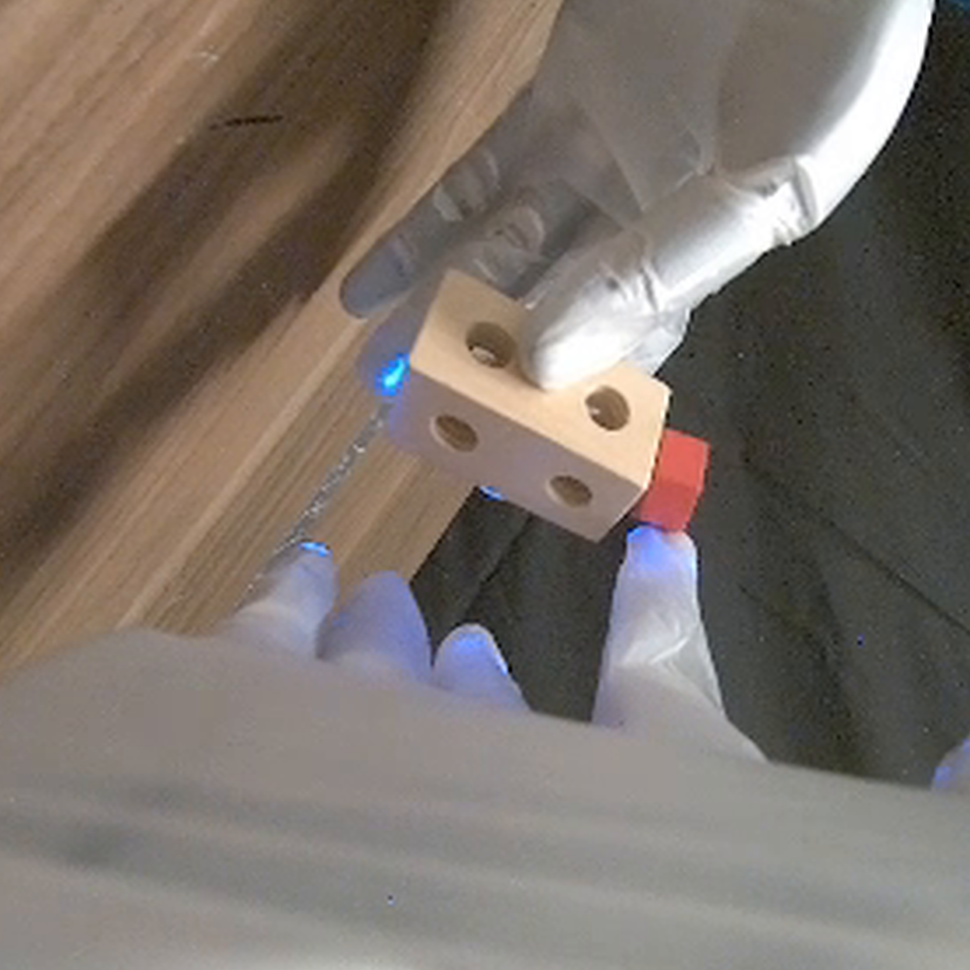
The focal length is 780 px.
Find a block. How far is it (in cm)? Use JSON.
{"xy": [544, 432], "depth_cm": 18.2}
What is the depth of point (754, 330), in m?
0.743
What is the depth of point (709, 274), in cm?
19.6
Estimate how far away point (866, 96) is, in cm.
19.2
